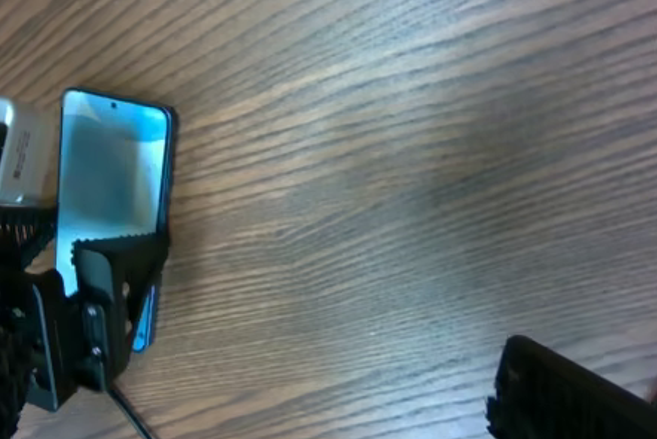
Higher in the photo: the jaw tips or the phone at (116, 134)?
the phone at (116, 134)

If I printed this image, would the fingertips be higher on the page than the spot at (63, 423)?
yes

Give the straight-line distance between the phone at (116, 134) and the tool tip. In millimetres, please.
209

